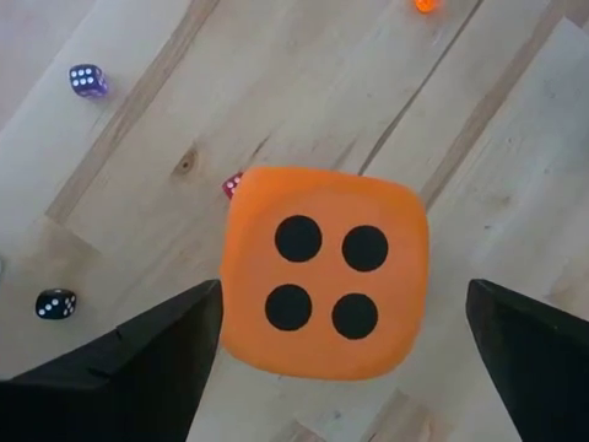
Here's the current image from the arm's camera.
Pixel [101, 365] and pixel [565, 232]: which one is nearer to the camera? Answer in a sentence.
That's pixel [101, 365].
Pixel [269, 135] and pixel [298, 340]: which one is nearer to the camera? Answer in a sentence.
That's pixel [298, 340].
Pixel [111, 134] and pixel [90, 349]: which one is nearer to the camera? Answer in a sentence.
That's pixel [90, 349].
